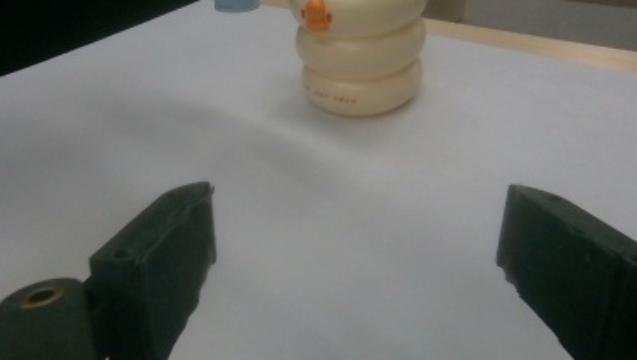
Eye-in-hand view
- What's the straight distance from the cream duck cup seen at column 359, row 38 over to the surface at column 627, row 165? Answer in a sentence.
- The distance of the cream duck cup seen at column 359, row 38 from the surface at column 627, row 165 is about 19.4 cm.
- Looking at this photo, what's the depth of the cream duck cup seen at column 359, row 38? Answer in a sentence.
- The estimated depth of the cream duck cup seen at column 359, row 38 from the camera is 26.6 cm.
- distance camera the surface at column 469, row 343
Answer in a sentence.
- From where the picture was taken, the surface at column 469, row 343 is about 16.8 cm away.
- Depth reading at the surface at column 485, row 44? Answer in a sentence.
- The surface at column 485, row 44 sits 42.1 cm from the camera.
- What distance is the surface at column 627, row 165 from the camera at? Answer in a sentence.
- Along the camera's viewing axis, the surface at column 627, row 165 is 23.8 cm out.
- quick q: the surface at column 523, row 37 under 21 cm from the cam?
- No.
- I'd like the distance from the camera to the surface at column 611, row 14. Answer in a sentence.
- The range from the camera to the surface at column 611, row 14 is 149.3 cm.
